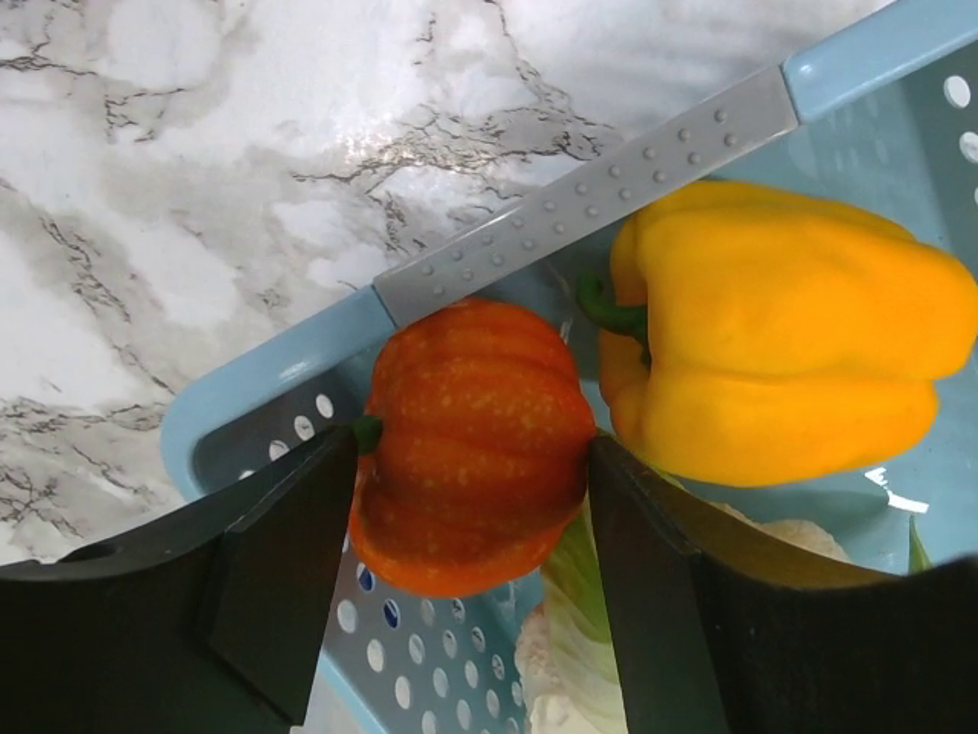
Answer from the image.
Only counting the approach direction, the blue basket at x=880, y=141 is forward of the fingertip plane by 7.6 cm.
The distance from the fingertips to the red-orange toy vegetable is 1.9 cm.
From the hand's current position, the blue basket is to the right.
